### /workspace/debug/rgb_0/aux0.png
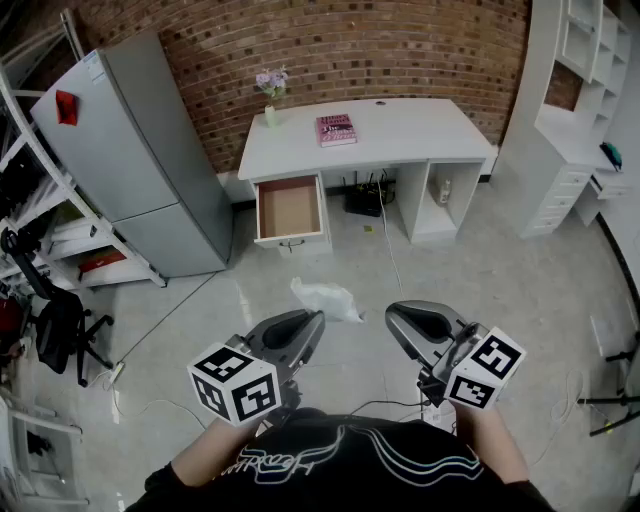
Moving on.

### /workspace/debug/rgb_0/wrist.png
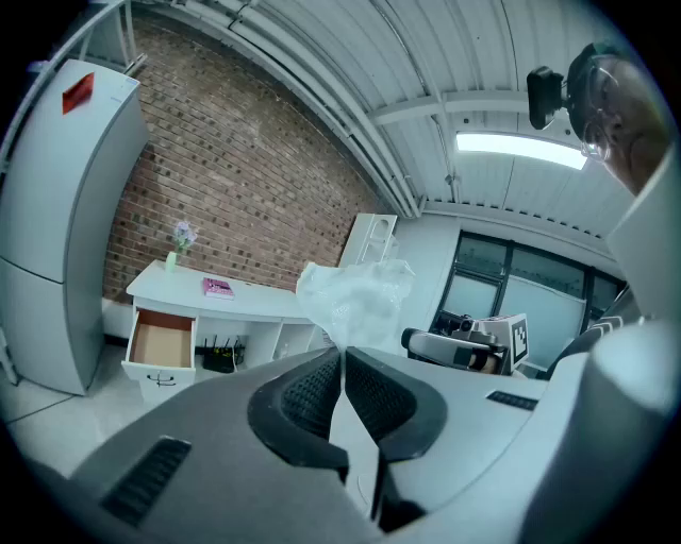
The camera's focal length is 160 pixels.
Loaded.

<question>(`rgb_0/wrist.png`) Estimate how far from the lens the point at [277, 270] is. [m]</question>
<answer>1.59</answer>
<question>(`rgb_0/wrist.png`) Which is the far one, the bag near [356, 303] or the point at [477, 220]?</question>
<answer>point at [477, 220]</answer>
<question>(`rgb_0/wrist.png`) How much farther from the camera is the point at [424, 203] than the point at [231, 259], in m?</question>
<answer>1.40</answer>
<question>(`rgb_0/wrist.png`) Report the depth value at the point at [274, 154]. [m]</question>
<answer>1.20</answer>
